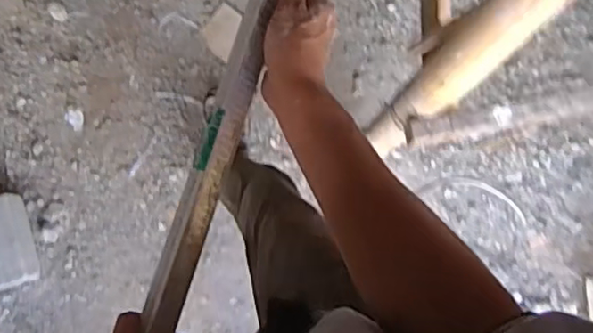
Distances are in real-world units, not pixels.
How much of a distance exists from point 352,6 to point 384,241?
123.1 cm

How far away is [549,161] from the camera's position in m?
1.606

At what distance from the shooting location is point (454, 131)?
1.025 metres

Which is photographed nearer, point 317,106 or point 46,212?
point 317,106

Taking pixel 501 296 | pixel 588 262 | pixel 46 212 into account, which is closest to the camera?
pixel 501 296

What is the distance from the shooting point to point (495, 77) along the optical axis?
1606mm

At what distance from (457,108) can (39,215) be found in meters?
0.951

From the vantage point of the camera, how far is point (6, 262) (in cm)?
131.0

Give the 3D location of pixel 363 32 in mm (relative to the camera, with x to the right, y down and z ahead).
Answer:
(168, -350, 1614)

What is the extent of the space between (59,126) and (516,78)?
44.92 inches

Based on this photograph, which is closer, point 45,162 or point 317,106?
point 317,106

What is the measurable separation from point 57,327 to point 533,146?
48.19 inches

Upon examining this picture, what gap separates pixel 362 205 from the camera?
1.582ft

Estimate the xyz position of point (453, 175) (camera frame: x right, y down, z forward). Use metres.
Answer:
(0.382, 0.019, 1.602)

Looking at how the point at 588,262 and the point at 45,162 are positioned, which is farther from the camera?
the point at 588,262

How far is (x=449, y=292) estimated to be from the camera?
45.1 cm

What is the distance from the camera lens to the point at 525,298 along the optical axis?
1561 millimetres

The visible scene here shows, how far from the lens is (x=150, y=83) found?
1.472 m

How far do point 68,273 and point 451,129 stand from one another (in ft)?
3.033

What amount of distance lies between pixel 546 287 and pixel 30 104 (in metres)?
1.298

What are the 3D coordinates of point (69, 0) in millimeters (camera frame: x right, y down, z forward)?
(-566, -413, 1466)

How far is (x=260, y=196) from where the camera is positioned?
0.993 metres

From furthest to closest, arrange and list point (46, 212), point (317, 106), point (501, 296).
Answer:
point (46, 212)
point (317, 106)
point (501, 296)
